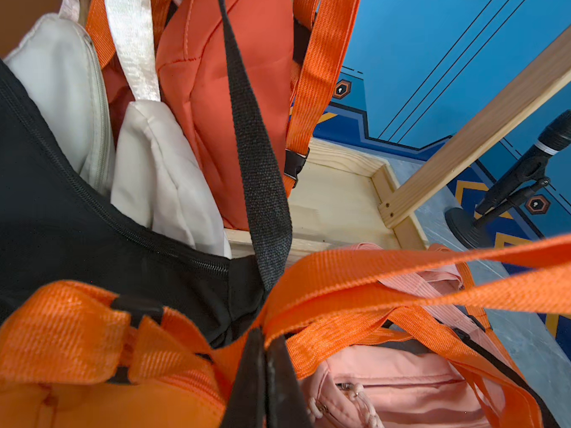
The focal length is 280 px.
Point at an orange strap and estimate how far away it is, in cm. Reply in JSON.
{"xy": [333, 26], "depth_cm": 26.6}
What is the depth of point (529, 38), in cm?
60.6
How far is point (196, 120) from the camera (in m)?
0.232
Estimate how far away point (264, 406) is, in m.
0.069
